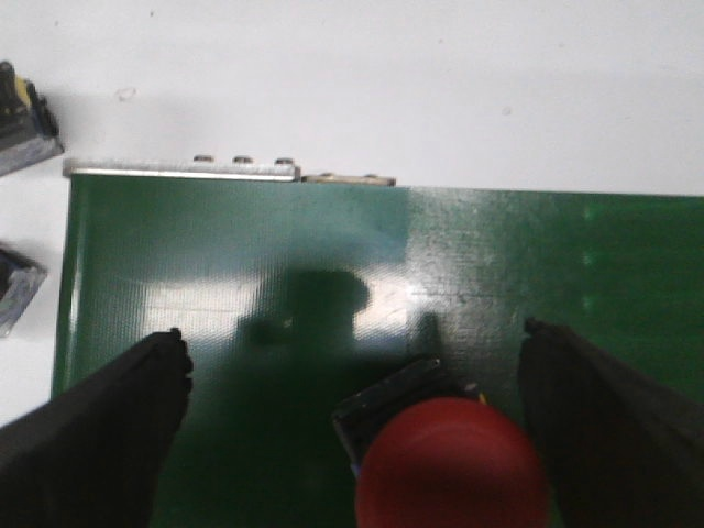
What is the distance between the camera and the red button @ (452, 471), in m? Around 0.101 metres.
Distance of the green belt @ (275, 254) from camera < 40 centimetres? yes
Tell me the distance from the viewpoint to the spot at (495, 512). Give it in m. The camera is 0.100 metres from the spot at (495, 512).
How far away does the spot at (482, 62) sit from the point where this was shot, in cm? 26.5 centimetres, roughly.
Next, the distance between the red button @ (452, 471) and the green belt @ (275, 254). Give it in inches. About 3.9 inches apart.
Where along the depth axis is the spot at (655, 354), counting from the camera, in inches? That's 7.3 inches.
